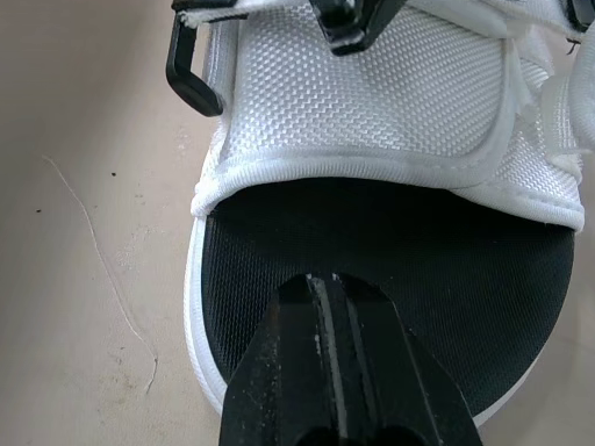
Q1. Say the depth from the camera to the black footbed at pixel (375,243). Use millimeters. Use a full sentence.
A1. The range from the camera to the black footbed at pixel (375,243) is 112 millimetres.

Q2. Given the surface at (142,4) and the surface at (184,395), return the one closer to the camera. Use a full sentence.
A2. Checking the surface at (142,4) against the surface at (184,395), the one with less depth is the surface at (184,395).

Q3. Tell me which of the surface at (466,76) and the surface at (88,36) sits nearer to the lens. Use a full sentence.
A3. When the surface at (466,76) and the surface at (88,36) are compared by distance to the camera, the closer is the surface at (466,76).

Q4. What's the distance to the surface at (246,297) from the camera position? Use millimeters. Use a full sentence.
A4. The surface at (246,297) appears at a camera distance of 106 millimetres.

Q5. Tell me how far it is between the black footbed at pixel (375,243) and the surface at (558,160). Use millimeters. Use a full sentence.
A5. The direct distance between the black footbed at pixel (375,243) and the surface at (558,160) works out to 48 millimetres.

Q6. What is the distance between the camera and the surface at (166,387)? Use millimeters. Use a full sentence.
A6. The distance between the lens and the surface at (166,387) is 100 millimetres.

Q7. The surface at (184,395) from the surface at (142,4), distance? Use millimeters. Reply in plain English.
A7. Straight-line distance, the surface at (184,395) to the surface at (142,4): 149 millimetres.

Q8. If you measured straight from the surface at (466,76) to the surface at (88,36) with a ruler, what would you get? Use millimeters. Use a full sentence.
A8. As the crow flies, the surface at (466,76) to the surface at (88,36) is 127 millimetres.

